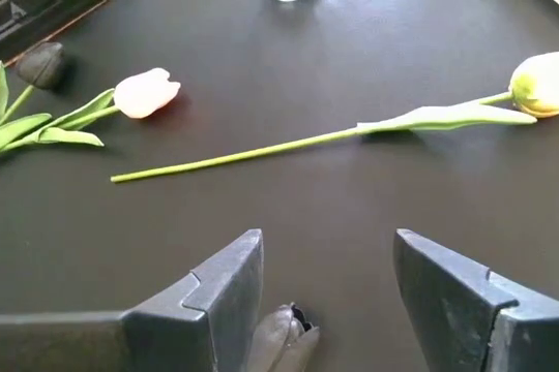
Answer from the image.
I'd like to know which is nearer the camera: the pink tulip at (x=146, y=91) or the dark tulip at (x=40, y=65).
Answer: pink tulip
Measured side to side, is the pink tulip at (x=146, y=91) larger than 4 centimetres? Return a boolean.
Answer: false
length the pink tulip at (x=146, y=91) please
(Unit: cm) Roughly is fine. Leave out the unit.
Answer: 5
